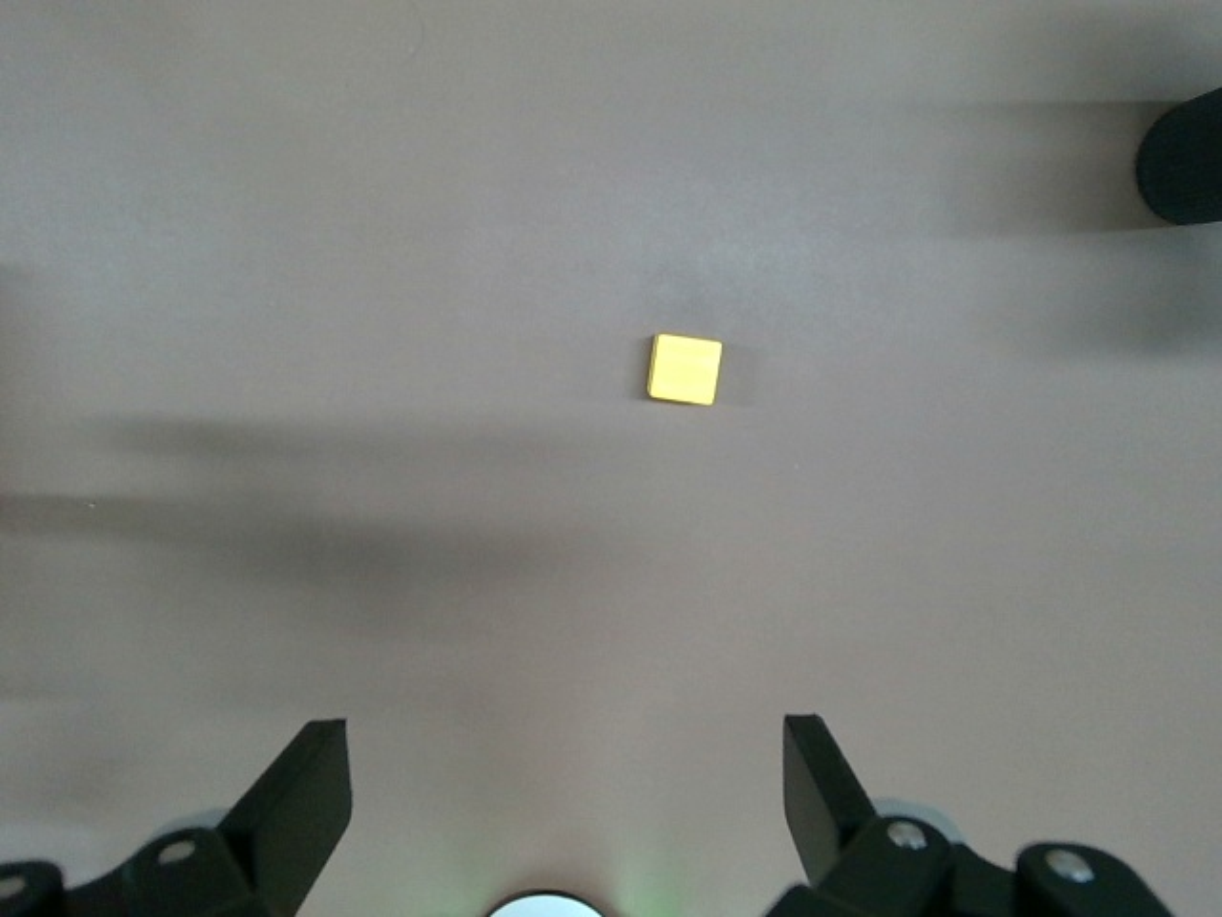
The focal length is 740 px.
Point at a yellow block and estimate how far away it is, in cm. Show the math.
Pixel: (684, 363)
Edge pixels: (680, 402), (688, 337)
Size in pixels = √((688 - 680)² + (402 - 337)²) = 65 px
True size ≈ 5.0 cm
Distance = focal length · true size / size in pixels = 740 · 5.0 / 65 = 56.9 cm
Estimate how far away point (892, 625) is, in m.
0.661
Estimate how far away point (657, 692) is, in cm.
67.4
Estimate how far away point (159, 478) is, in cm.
63.7
